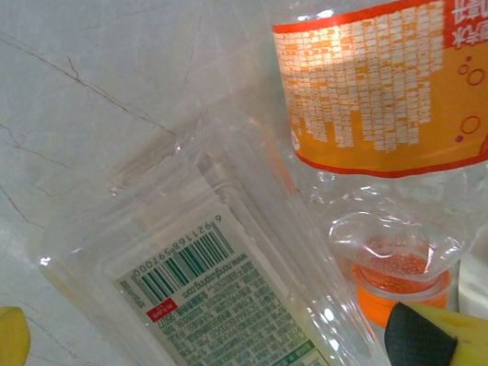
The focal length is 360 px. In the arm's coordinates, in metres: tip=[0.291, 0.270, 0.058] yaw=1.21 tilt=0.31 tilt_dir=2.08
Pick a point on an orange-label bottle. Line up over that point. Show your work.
Orange-label bottle: pixel (381, 104)
Spot straight below the gripper: (207, 324)
Offset right in the image ≈ 0.039 m
Offset up in the image ≈ 0.054 m
Image right, in the arm's axes = (cos(yaw), sin(yaw)) = (cos(1.21), sin(1.21)) = (0.353, 0.936)
Image up, in the arm's axes = (-sin(yaw), cos(yaw)) = (-0.936, 0.353)
Move = offset right · image right + offset up · image up = 0.039 · (0.353, 0.936) + 0.054 · (-0.936, 0.353) = (-0.037, 0.056) m
New position = tip + move = (0.291, 0.270) + (-0.037, 0.056) = (0.254, 0.326) m
Length of the move = √((-0.037)² + 0.056²) = 0.067 m
Already lined up (within 0.02 m)? 0.067 ≥ 0.02, so no
